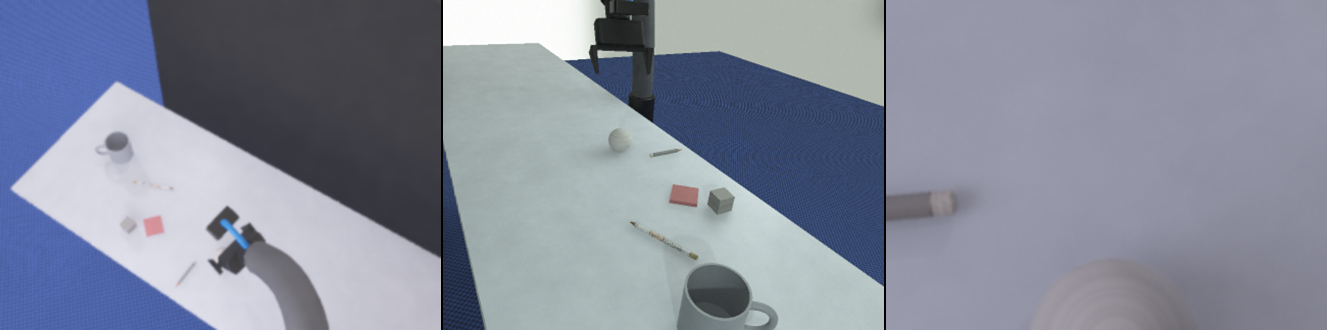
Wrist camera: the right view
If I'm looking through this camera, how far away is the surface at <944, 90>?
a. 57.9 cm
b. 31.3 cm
b
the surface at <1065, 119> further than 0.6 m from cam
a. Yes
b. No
b
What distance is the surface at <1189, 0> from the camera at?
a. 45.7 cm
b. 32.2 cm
b
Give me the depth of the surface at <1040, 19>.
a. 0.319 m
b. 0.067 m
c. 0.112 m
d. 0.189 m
a
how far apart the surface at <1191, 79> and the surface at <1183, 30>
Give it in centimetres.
2.0 cm
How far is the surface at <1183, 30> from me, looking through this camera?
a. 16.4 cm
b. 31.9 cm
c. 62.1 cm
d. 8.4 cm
b
